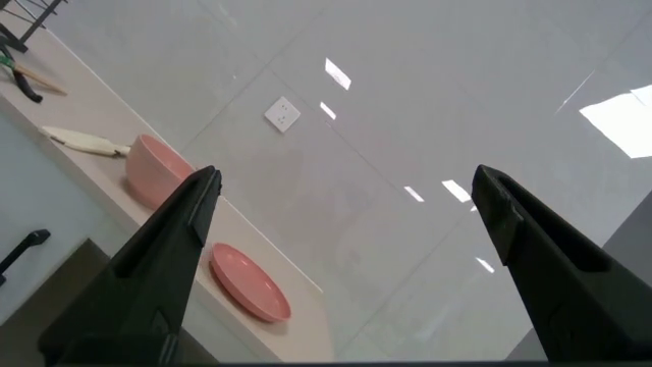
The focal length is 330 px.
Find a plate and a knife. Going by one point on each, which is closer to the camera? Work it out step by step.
Plate: pixel (250, 283), depth ≈ 57.8 cm
Knife: pixel (88, 142), depth ≈ 49.7 cm
Depths: 49.7 < 57.8
Answer: knife
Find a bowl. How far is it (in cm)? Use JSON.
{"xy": [153, 167], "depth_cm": 48.9}
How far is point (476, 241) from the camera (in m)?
1.074
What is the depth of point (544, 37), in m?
1.103
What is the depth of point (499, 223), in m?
0.104
